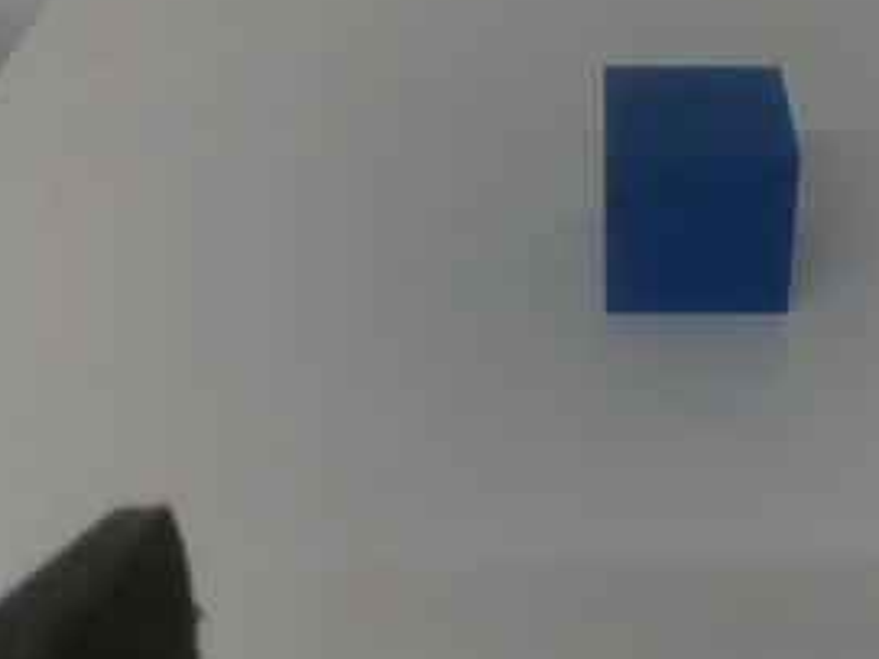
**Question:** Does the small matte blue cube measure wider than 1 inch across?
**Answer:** Yes.

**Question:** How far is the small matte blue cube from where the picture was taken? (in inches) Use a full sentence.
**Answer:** By my estimate, the small matte blue cube is 15 inches from the camera.

